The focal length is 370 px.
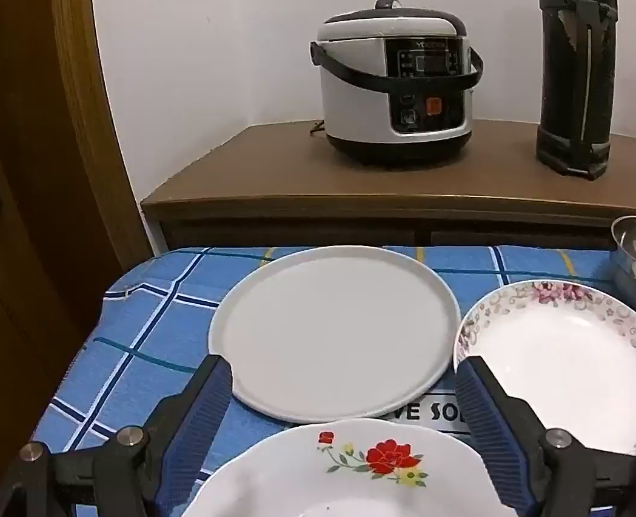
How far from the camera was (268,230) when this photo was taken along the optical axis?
45.3 cm

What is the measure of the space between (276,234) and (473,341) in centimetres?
27.9

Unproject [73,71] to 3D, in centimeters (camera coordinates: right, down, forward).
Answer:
(-28.2, -21.1, 31.7)

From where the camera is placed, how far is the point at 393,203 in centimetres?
39.7

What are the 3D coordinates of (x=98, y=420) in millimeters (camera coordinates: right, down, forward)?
(-171, 123, 230)

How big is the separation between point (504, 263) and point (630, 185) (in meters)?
0.265

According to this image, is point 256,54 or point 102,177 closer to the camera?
point 102,177

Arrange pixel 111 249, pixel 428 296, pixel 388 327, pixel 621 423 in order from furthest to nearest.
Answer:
pixel 111 249
pixel 428 296
pixel 388 327
pixel 621 423

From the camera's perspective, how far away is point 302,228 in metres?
0.441

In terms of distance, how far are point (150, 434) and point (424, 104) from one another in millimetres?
428

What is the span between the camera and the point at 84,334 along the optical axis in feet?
1.883

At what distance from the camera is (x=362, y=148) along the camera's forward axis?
45.0 centimetres

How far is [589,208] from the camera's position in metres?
0.336

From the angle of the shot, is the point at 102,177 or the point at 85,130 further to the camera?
the point at 102,177

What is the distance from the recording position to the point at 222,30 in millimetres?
620

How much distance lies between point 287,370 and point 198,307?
12.3 centimetres

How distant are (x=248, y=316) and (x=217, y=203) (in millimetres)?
189

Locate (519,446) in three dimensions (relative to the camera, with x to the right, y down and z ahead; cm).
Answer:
(4.4, 4.2, 6.7)

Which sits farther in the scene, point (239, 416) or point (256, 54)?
point (256, 54)

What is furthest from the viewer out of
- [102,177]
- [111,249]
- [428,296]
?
[111,249]

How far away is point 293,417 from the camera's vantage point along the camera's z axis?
217 millimetres

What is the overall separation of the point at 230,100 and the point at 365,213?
0.458 metres

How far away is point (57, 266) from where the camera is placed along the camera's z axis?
0.485 metres
